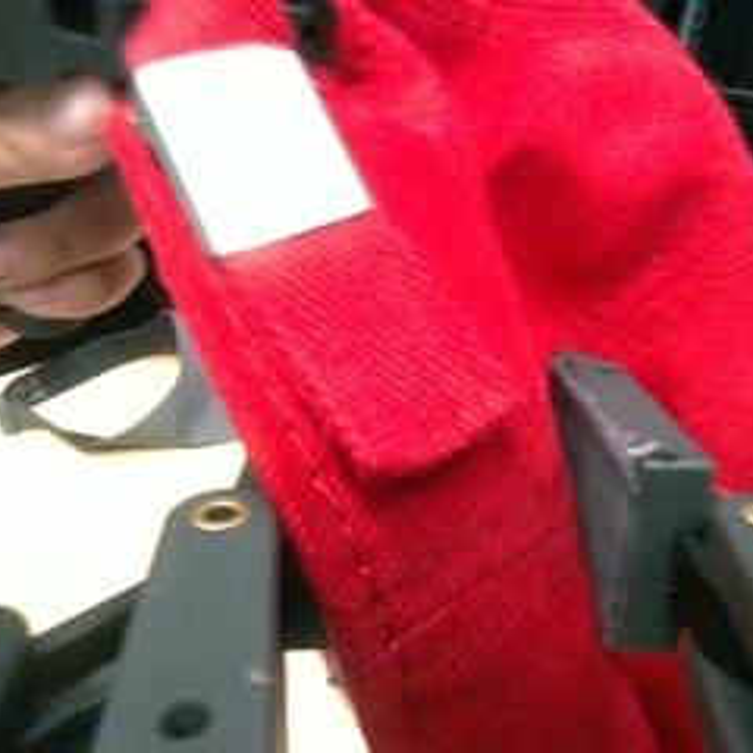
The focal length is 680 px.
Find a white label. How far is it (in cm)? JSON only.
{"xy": [249, 149], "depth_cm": 10.3}
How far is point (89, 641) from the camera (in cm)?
6.6
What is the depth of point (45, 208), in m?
0.161
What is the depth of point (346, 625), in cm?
8.6
